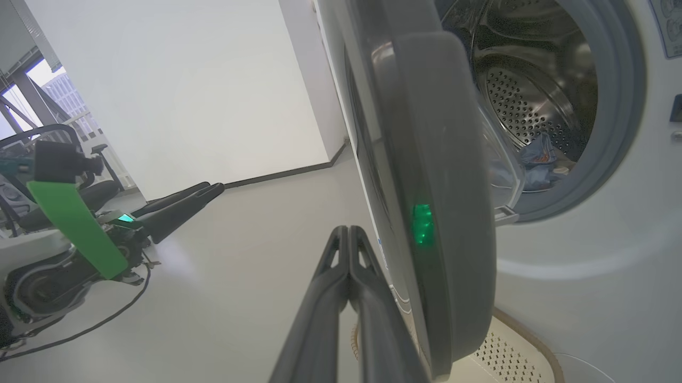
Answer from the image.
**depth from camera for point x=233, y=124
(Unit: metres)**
1.75

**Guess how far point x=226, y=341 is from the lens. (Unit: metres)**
0.78

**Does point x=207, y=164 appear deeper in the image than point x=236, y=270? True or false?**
true

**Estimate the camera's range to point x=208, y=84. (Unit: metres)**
1.65

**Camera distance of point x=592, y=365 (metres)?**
0.34

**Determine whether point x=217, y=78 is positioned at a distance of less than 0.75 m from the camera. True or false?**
false

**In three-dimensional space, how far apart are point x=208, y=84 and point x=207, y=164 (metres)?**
0.57

